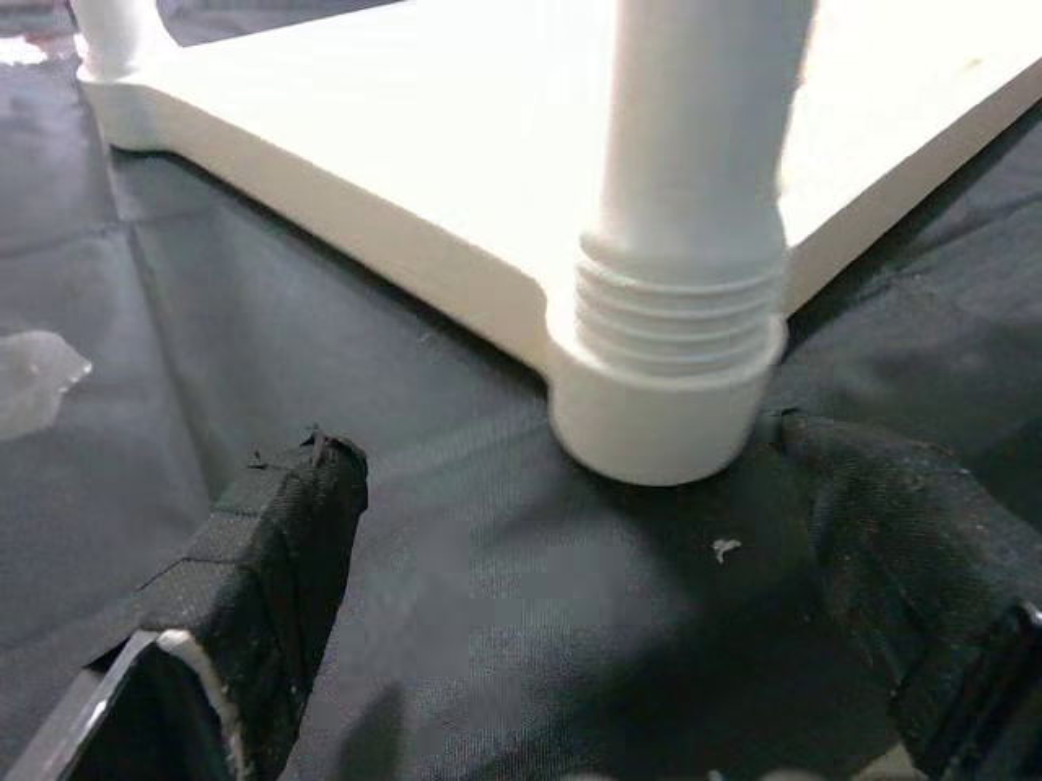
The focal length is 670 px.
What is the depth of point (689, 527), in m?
0.151
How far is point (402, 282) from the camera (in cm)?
22.7
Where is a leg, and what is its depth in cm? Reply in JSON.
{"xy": [684, 303], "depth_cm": 12.6}
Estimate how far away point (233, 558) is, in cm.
7.0
